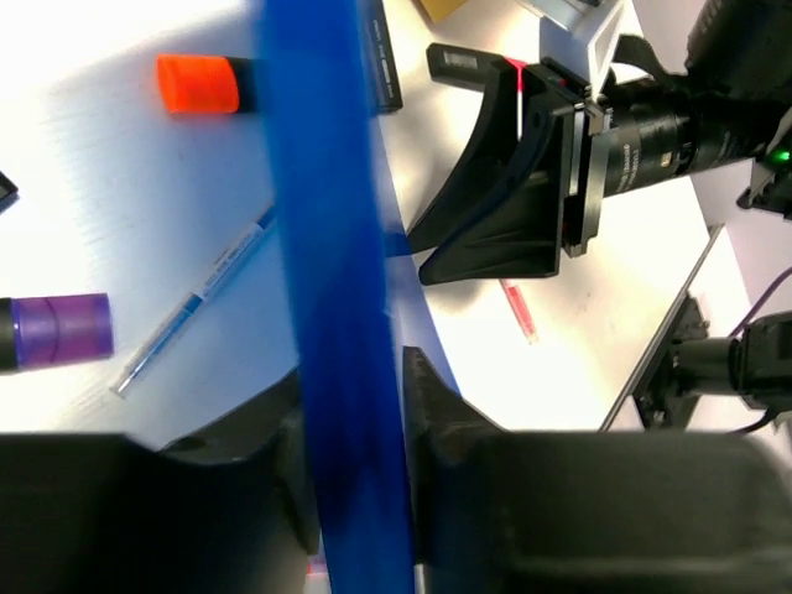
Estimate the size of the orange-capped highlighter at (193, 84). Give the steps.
Physical size ~ 3.6 cm
Edges: (159, 84), (238, 84)
Size in pixels = 238 - 159 = 79 px
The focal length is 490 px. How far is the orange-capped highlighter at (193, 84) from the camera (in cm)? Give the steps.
Distance = focal length * physical size / size in pixels = 490 * 3.6 / 79 = 22.3 cm
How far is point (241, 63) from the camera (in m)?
0.24
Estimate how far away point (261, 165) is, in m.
0.26
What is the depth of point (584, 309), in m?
0.45
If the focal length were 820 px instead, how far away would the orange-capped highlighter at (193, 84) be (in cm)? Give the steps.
Distance = focal length * physical size / size in pixels = 820 * 3.6 / 79 = 37.4 cm
